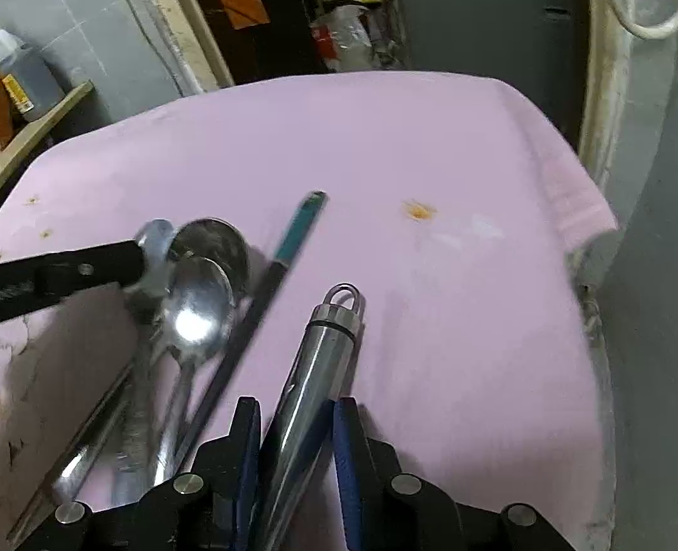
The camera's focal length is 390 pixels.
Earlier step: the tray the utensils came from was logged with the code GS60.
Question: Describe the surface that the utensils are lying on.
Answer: They are lying on a surface covered with a pink cloth that has a few stains.

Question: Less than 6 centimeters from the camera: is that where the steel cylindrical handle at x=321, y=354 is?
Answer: no

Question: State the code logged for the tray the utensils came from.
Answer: Code GS60

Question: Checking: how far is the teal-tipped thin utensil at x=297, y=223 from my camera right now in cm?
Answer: Relative to the camera, the teal-tipped thin utensil at x=297, y=223 sits at a depth of 18.1 centimeters.

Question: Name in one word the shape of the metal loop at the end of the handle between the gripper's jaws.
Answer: Rounded

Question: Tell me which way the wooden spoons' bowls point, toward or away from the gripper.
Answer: The spoons are shiny metal, not wooden, and their bowls point away from the gripper.

